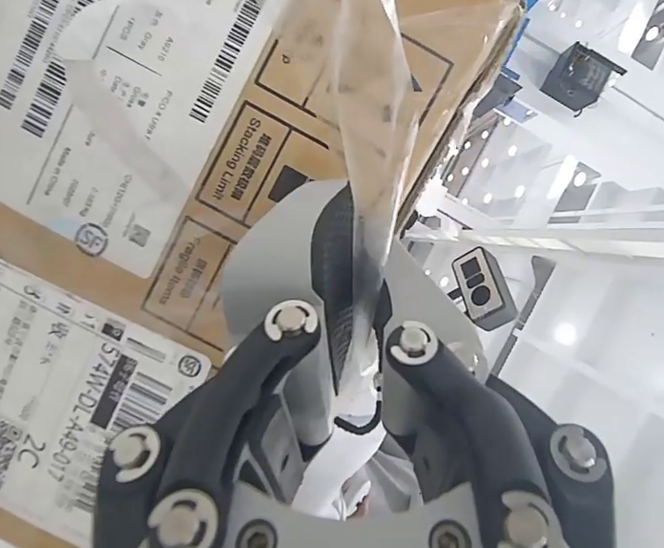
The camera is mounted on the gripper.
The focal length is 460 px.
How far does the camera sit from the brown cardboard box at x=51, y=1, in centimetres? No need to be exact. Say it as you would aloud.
Twelve centimetres
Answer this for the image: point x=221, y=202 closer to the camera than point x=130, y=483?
No
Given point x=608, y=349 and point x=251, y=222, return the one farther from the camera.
Point x=608, y=349
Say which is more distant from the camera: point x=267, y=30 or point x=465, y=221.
Point x=465, y=221
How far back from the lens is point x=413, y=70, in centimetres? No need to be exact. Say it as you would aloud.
Twelve centimetres
